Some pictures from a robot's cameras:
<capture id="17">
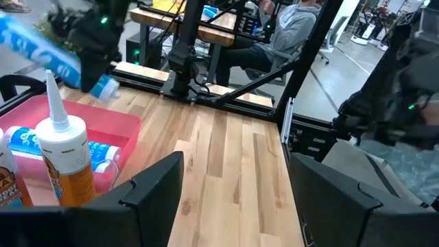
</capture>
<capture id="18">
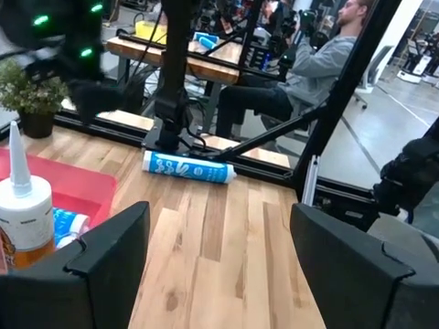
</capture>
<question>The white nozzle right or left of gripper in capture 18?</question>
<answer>left</answer>
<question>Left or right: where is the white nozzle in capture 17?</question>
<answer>left</answer>
